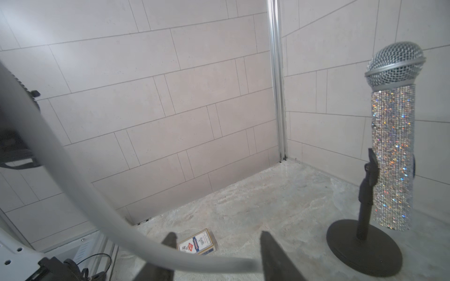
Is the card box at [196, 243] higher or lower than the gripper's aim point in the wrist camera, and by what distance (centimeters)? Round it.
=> 31 cm down
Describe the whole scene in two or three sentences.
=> A sparkly microphone rests in a black stand with a round base on the right, on a pale marbled surface. A small white box with coloured printing lies near the bottom, between two dark gripper fingers. Light tiled-look panels form the background, and a thick grey curved tube sweeps across the left side.
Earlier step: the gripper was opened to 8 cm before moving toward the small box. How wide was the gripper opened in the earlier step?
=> 8 cm
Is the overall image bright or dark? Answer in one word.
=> Bright
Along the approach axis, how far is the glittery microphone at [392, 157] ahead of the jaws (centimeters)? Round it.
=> 12 cm
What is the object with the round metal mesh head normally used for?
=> It is a microphone, normally used to pick up a person's voice or other sound.
